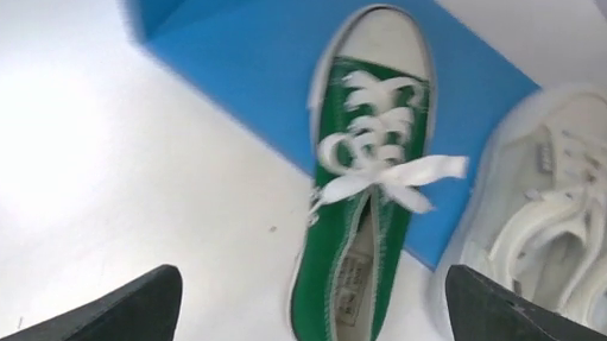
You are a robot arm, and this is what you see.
If I'm facing the camera, should I look to my right or left of the green canvas sneaker to find the white shoe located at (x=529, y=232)?
Answer: left
To have a horizontal scan of the image reach the green canvas sneaker only after the white shoe, should it begin at the left or right edge?
Answer: right
